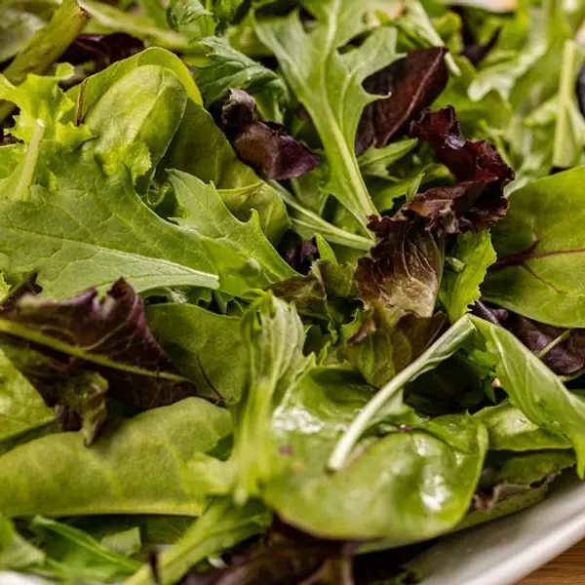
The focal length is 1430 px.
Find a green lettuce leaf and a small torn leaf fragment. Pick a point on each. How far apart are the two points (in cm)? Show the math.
Green lettuce leaf: at (326, 82), depth: about 38.6 cm
Small torn leaf fragment: at (467, 171), depth: about 34.8 cm
Difference across the image: about 4.3 cm
Depth difference = 38.6 - 34.8 = 3.8 cm
Distance = sqrt(difference across the image^2 + depth difference^2) = sqrt(4.3^2 + 3.8^2) = 5.7 cm
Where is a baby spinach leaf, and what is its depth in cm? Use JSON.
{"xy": [371, 471], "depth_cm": 27.9}
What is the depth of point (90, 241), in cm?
32.4
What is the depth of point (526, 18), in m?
0.481
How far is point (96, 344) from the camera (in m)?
0.300
